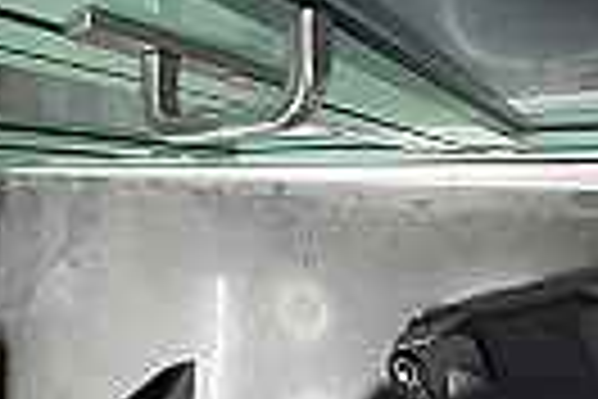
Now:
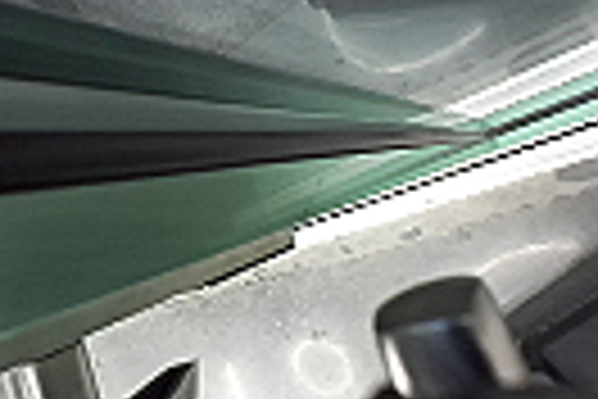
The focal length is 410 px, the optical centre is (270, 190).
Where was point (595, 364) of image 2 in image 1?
[521, 351]
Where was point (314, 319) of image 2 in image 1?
[310, 245]
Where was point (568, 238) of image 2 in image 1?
[556, 253]
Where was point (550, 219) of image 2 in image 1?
[549, 232]
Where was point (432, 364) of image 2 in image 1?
moved
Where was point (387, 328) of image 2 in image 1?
moved
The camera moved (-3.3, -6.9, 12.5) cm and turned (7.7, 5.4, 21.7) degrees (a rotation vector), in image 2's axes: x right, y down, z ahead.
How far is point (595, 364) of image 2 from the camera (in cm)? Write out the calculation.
In image 1: (521, 351)
Lens distortion: small
Corrected for the turn = (521, 351) rotated by (-7.7, -5.4, -21.7) degrees = (532, 307)
Parallax in x = 532 - 595 = -63 px
Pixels from centre = 532 - 270 = 262 px
Depth = (focal length * move right - pixels from centre * move ahead) / parallax = (410 * (-3.3) - 262 * 12.5) / (-63) = (-1353 - 3275) / (-63) = -4628 / (-63) = 73.5 cm
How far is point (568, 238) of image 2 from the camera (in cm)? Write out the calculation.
In image 1: (556, 253)
Lens distortion: small
Corrected for the turn = (556, 253) rotated by (-7.7, -5.4, -21.7) degrees = (518, 205)
Parallax in x = 518 - 568 = -50 px
Pixels from centre = 518 - 270 = 248 px
Depth = (focal length * move right - pixels from centre * move ahead) / parallax = (410 * (-3.3) - 248 * 12.5) / (-50) = (-1353 - 3100) / (-50) = -4453 / (-50) = 89.1 cm
